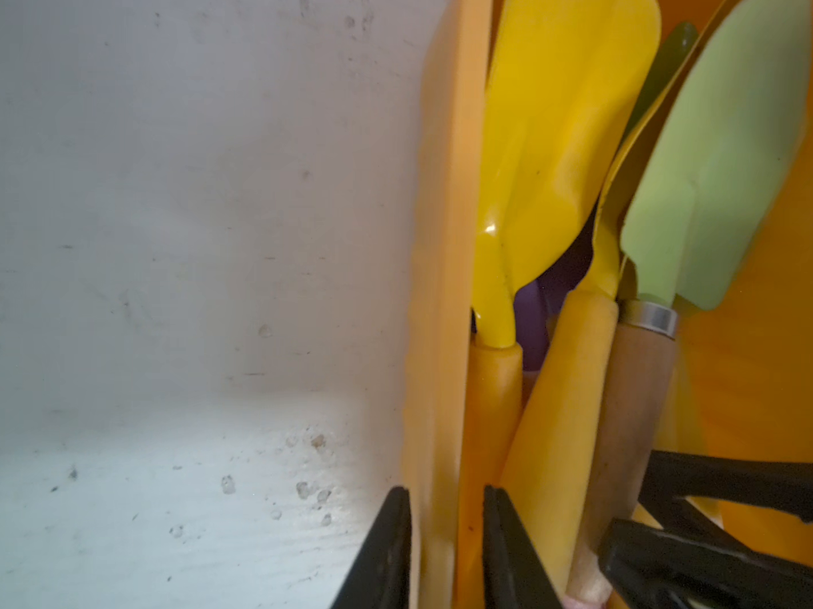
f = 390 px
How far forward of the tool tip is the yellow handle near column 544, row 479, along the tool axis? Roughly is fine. 2 centimetres
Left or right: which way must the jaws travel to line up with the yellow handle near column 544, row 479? right
